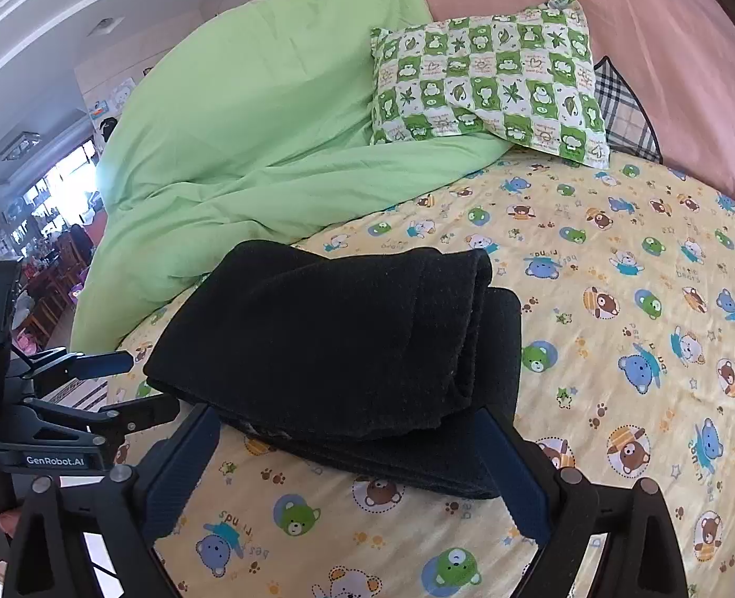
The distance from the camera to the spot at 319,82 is 17 in.
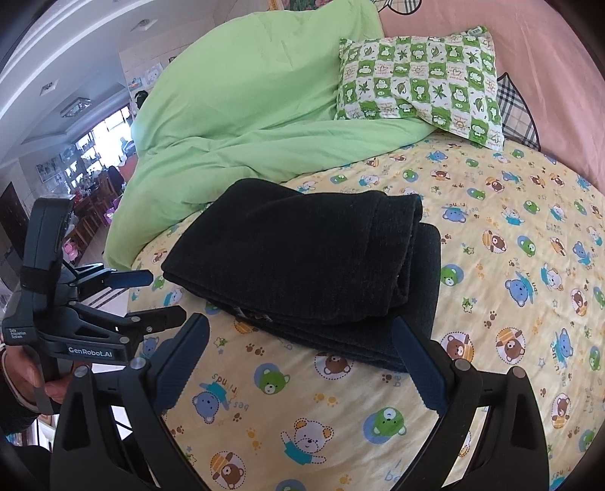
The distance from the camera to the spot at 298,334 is 6 in.
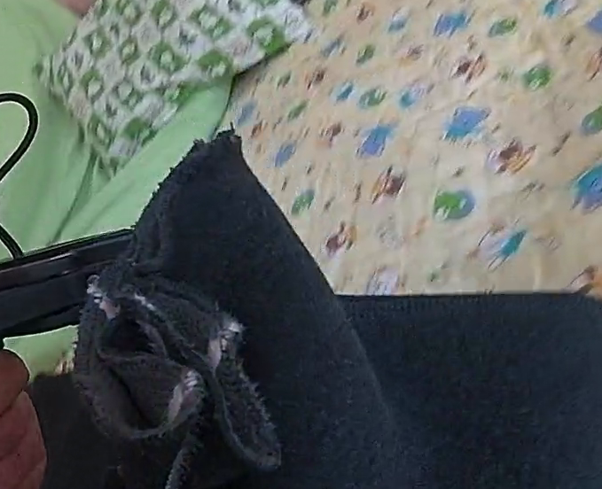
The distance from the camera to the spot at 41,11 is 28 in.
